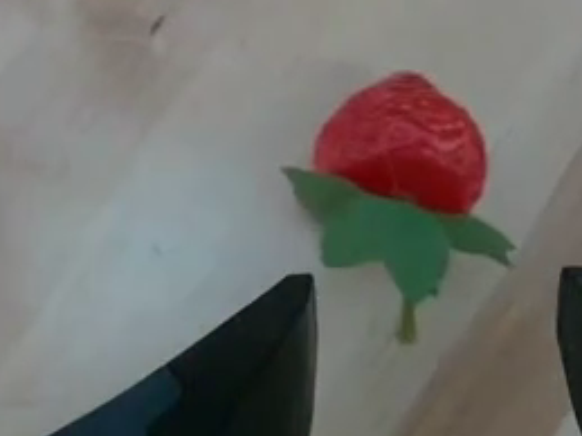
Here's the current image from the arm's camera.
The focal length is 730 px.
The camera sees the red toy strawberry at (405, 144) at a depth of 12.4cm.
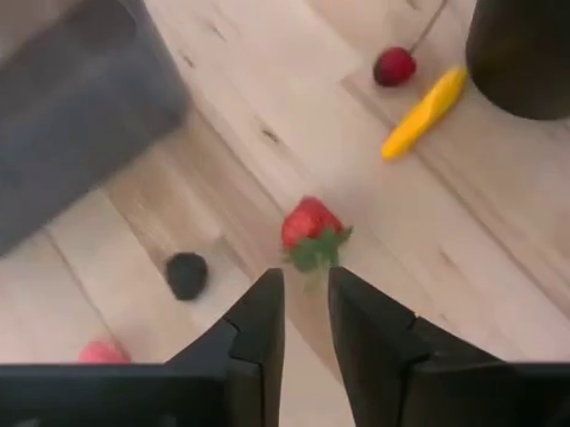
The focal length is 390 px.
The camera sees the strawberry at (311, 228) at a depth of 19.2cm.
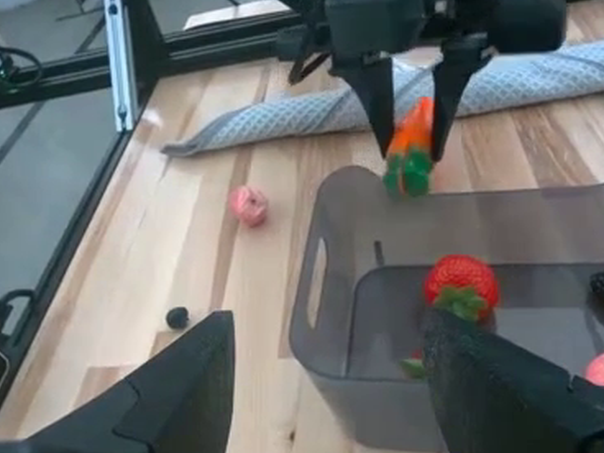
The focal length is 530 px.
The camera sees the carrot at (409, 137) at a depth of 37.2cm.
